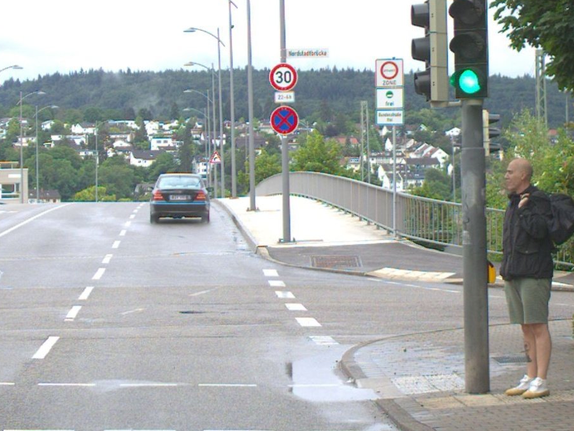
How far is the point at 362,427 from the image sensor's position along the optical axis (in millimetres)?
15793

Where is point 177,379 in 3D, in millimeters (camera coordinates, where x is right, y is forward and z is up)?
(-998, 19821, -1483)

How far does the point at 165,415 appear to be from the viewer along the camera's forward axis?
1643 cm

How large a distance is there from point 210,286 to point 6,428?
20022 mm

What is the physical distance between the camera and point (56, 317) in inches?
1142

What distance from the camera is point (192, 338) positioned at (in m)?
25.5

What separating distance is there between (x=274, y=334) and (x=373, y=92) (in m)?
20.4

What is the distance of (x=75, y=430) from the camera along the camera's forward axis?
1554 cm

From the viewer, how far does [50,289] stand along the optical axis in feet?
113

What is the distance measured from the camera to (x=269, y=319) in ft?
95.0

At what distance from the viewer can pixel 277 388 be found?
1907 centimetres

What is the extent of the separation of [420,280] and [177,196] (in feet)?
73.2

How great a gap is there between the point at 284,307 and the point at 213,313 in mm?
1734

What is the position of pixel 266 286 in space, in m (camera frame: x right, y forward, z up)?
(-0.33, 35.69, -1.15)

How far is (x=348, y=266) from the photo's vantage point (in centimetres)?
4132

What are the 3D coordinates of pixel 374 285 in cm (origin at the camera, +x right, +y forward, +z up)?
(150, 3742, -120)

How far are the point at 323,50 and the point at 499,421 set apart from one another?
103ft
